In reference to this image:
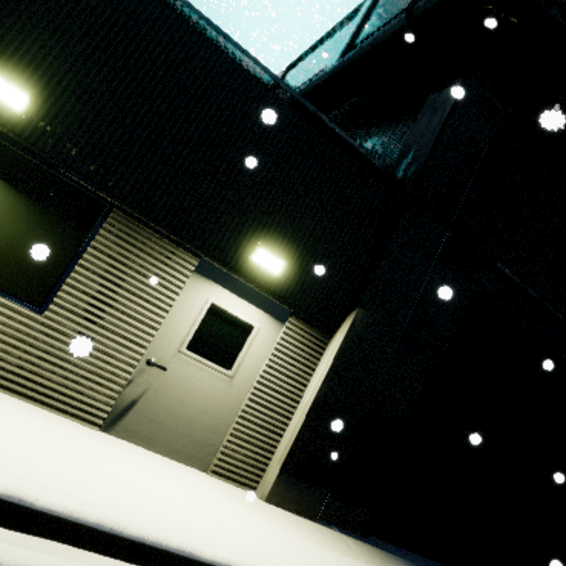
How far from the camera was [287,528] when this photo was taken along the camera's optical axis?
5911mm

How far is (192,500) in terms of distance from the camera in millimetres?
5194

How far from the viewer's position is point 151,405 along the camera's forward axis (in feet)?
20.6

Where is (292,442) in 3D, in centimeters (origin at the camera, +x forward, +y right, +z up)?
(678, 16, -215)

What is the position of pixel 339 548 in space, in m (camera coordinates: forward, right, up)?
(6.22, 0.74, -3.28)

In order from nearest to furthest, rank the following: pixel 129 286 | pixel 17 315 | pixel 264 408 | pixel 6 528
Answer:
pixel 6 528, pixel 17 315, pixel 129 286, pixel 264 408

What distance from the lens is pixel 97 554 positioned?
3618mm

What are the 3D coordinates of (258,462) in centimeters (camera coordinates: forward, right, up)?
(682, -30, -242)

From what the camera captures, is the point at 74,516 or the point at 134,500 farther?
the point at 134,500

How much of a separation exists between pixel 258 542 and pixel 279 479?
70.4 inches

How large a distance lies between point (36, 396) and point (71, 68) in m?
3.72

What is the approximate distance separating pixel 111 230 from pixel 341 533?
5.19m

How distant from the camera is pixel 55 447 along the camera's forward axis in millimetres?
4748

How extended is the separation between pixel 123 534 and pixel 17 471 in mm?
914

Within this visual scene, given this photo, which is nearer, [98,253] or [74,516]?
[74,516]

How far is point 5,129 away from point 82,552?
432 centimetres

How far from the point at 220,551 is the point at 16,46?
18.0ft

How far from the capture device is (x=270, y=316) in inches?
271

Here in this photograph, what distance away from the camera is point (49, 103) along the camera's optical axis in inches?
223

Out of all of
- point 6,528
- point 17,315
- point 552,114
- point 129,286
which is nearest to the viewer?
point 552,114

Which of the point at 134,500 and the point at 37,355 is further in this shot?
the point at 37,355

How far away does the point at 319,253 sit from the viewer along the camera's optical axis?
7098 millimetres

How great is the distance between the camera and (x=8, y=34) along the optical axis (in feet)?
17.9
